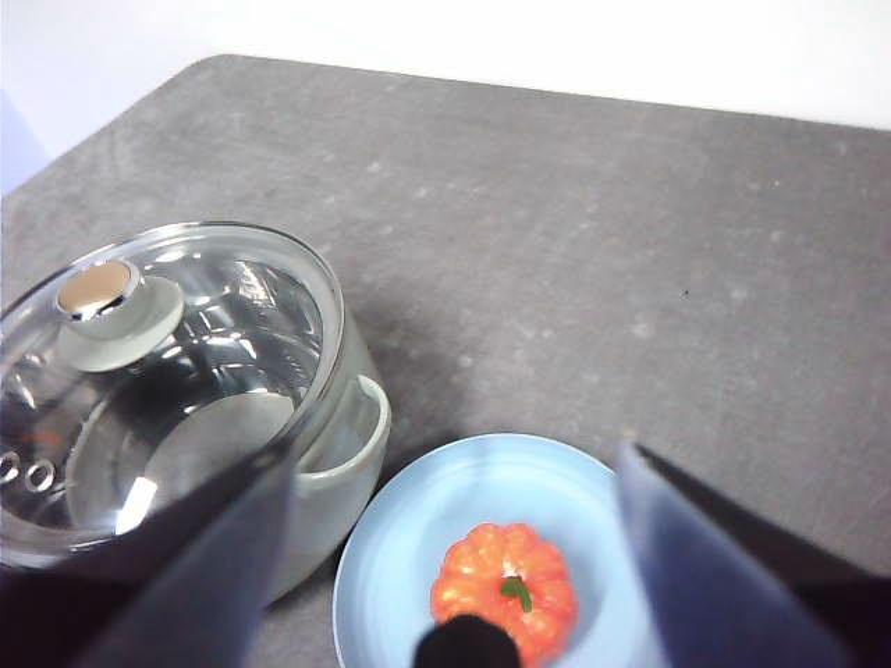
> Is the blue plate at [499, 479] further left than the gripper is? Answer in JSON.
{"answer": false}
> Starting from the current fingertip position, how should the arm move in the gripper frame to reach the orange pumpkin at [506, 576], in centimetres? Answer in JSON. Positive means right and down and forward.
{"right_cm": 2.7, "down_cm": 16.9, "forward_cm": 14.9}
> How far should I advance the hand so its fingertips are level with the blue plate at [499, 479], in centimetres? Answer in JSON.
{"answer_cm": 24.8}
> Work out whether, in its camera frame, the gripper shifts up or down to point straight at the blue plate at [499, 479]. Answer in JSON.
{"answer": "down"}
